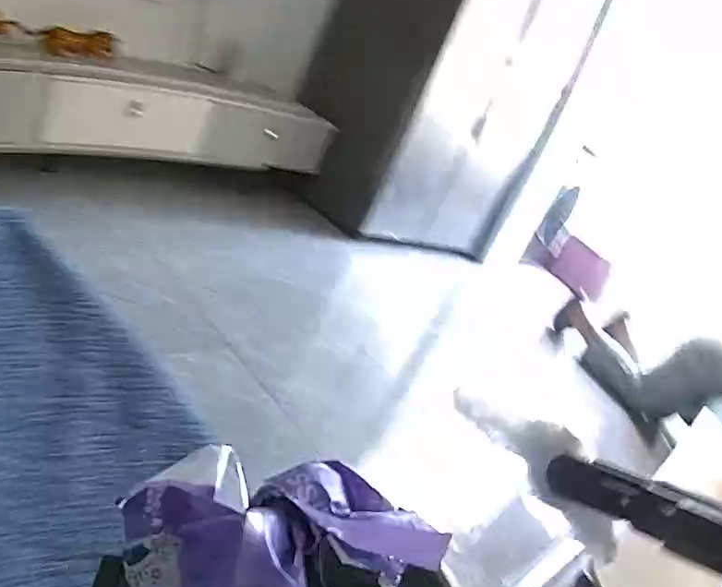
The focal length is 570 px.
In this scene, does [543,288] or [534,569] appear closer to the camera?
[534,569]

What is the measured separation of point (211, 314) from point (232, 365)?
0.638 feet

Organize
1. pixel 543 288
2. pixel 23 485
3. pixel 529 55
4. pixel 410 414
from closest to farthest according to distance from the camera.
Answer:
pixel 23 485, pixel 410 414, pixel 529 55, pixel 543 288

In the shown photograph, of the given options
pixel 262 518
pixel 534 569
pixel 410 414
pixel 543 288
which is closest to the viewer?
pixel 262 518

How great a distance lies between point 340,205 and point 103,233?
1.05 metres

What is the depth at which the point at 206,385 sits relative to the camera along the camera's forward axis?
1065 mm

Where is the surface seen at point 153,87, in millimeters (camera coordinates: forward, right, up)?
(1639, -603, 682)

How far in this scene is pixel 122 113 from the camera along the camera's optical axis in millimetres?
1617

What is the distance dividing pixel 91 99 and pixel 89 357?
4.966ft

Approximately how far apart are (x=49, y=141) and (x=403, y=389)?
4.107 ft

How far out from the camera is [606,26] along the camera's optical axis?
7.786 ft

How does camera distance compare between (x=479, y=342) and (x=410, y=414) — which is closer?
(x=410, y=414)

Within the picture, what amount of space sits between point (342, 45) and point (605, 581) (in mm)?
2189

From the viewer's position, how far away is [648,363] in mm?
2365

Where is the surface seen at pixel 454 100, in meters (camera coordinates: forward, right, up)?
(2.105, 0.392, 0.754)

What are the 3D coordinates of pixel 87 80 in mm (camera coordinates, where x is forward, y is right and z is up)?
(1473, -752, 677)

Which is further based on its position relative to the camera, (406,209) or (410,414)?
(406,209)

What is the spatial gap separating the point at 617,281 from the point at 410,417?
2814 millimetres

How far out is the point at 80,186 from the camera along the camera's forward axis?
1.64 m

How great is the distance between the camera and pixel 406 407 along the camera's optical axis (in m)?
1.35

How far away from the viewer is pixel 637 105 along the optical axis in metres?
3.17

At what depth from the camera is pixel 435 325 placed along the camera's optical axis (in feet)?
6.24

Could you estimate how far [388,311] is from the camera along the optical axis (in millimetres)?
1804
